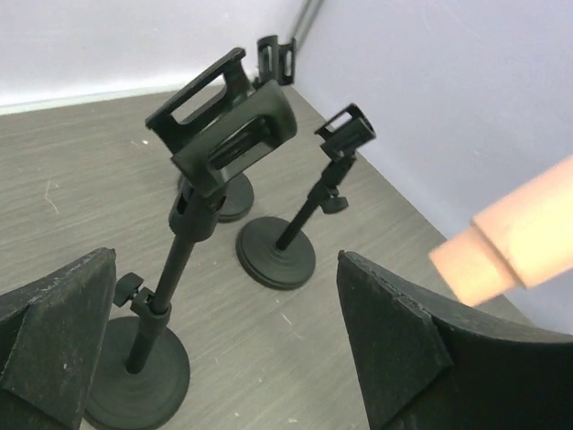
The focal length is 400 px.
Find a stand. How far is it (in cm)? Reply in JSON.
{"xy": [274, 247], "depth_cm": 52.3}
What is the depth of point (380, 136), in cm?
75.8
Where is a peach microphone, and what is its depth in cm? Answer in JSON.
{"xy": [548, 228], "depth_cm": 12.9}
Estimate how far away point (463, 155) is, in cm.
65.7
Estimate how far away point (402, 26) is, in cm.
67.1
